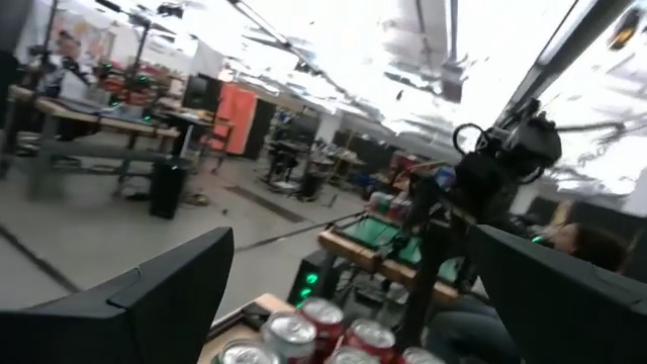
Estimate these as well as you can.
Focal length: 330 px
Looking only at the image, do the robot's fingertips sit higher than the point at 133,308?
Yes.
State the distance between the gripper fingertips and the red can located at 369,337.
I'd put it at 13.3 inches.
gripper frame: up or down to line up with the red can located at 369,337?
It's down.
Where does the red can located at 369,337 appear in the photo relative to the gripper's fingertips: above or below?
The red can located at 369,337 appears below the gripper's fingertips in the photo.
